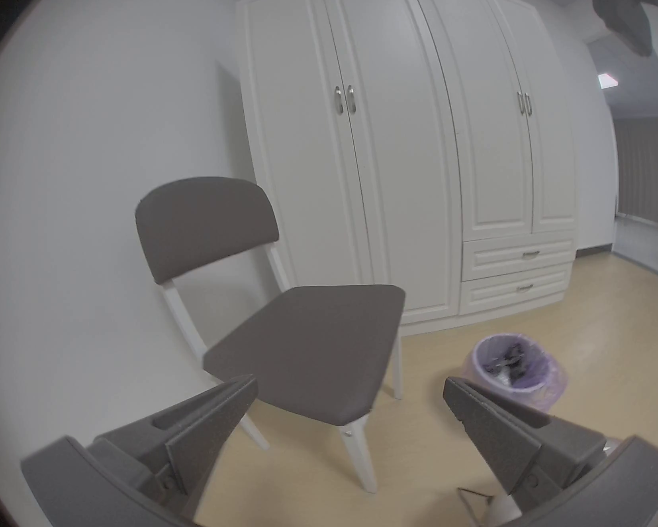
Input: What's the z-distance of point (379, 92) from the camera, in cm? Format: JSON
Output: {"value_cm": 62.9}
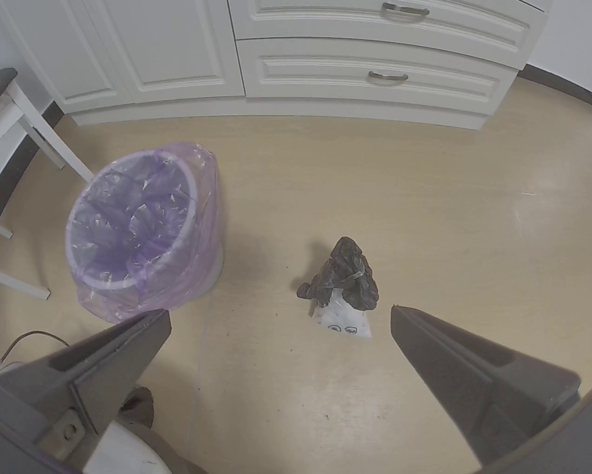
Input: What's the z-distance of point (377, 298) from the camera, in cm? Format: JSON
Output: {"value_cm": 35.8}
